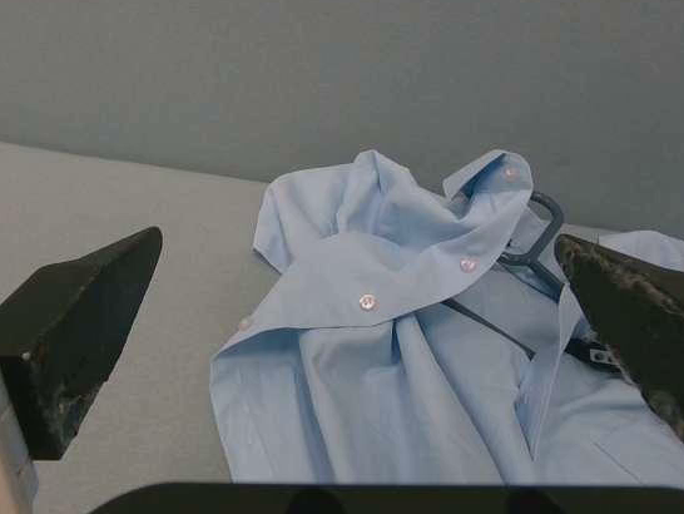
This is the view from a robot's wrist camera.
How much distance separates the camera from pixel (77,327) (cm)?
7.9 cm

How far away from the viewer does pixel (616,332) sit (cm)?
9.9 cm

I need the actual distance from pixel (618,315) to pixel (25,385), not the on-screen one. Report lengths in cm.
11.4 cm

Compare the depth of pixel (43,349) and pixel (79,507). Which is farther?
pixel (79,507)

